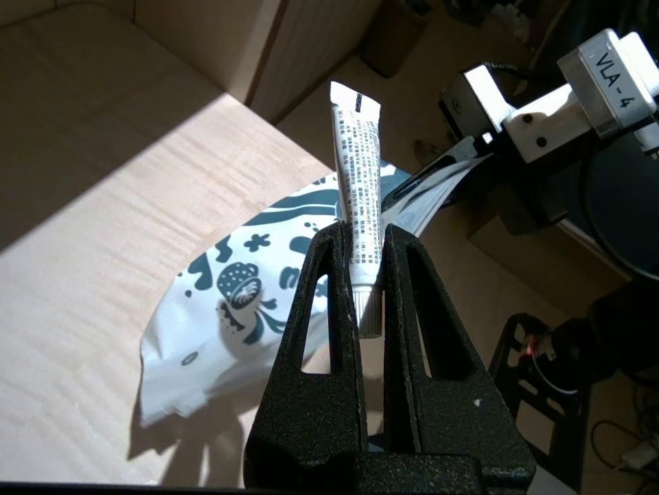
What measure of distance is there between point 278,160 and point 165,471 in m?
0.253

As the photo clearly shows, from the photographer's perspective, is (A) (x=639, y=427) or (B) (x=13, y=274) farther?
(A) (x=639, y=427)

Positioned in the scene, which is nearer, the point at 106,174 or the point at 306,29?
the point at 106,174

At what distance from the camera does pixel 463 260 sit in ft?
5.076

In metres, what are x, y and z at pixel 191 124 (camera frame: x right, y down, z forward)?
(-0.115, -0.102, 0.370)

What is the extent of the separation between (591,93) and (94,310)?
304 mm

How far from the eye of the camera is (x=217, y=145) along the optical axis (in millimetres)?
370

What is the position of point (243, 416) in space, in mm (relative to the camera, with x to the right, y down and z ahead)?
(-53, 103, 269)

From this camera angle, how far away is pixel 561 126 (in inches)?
10.15

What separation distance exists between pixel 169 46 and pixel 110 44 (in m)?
0.050

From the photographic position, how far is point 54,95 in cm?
32.9

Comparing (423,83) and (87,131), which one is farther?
(423,83)

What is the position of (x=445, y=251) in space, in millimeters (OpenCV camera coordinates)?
(395, 14, 1529)

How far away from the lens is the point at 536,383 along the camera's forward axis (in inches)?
24.28

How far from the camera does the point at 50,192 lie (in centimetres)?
29.1

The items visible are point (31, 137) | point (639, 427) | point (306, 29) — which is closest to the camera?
point (31, 137)

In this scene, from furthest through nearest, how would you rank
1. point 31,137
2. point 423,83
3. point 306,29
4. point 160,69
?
point 423,83 > point 306,29 > point 160,69 > point 31,137

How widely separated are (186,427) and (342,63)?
5.874 ft

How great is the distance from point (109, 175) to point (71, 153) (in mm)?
30

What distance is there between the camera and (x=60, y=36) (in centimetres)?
35.9

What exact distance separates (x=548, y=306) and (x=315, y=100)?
1.140m

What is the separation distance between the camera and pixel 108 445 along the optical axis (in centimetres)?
23.3

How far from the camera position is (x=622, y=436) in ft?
4.705
